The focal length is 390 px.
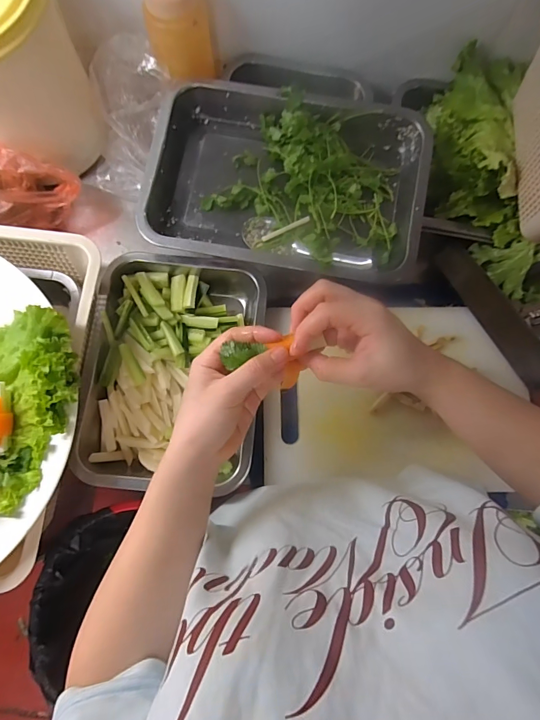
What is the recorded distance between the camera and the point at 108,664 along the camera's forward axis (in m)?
0.279

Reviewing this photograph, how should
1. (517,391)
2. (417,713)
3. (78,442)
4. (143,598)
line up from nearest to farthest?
(417,713) < (143,598) < (78,442) < (517,391)

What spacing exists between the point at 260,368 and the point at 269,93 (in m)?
0.356

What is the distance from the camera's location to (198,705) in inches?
6.84

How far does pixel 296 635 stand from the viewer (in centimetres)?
19.9

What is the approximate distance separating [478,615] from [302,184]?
428 mm

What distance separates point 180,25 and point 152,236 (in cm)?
23.1

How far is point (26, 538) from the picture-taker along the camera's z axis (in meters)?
0.341

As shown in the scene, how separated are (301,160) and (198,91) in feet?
0.483

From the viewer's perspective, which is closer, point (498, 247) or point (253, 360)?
point (253, 360)

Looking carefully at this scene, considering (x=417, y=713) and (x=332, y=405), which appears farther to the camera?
(x=332, y=405)

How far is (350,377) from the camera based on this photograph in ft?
0.978

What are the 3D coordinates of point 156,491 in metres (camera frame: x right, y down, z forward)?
(-0.087, 0.100, 0.297)

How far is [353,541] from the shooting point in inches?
10.97

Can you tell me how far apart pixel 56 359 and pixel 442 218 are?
457 mm

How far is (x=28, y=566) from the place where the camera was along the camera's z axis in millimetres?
343

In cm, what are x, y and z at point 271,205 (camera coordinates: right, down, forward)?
(0.2, -18.2, 45.9)

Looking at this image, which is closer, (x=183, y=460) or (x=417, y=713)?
(x=417, y=713)

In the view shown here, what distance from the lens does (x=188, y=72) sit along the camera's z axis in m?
0.468

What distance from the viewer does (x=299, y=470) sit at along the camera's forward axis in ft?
1.453

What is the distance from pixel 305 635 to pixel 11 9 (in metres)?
0.561

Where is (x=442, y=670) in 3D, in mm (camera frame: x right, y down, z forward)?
(76, 137, 172)

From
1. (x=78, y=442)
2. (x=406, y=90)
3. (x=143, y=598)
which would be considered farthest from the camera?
(x=406, y=90)
